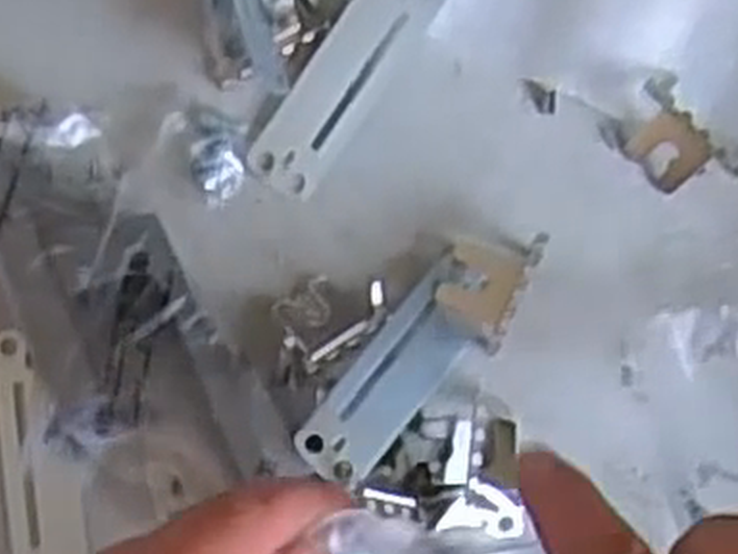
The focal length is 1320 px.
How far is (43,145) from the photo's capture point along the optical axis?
1.466 ft

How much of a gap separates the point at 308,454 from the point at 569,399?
0.100 meters

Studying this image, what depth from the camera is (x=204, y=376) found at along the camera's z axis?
44.4 cm

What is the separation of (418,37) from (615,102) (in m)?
0.073

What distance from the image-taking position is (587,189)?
0.479m

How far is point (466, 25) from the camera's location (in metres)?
0.482

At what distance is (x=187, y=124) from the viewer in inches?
18.50

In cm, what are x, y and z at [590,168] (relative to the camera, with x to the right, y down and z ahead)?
(7.8, -3.8, 48.0)

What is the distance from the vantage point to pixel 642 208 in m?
0.478

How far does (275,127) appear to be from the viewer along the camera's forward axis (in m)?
0.474

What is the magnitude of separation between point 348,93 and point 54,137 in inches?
4.11

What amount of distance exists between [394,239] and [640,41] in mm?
110

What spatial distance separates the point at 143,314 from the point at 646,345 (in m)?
0.171

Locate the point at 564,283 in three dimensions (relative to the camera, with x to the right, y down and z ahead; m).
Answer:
(0.069, 0.003, 0.479)

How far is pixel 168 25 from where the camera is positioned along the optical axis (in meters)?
0.479

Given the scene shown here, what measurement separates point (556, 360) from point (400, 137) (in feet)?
0.318

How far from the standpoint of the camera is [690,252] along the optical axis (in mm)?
475

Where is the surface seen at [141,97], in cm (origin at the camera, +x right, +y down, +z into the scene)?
(-8.1, -6.4, 47.4)
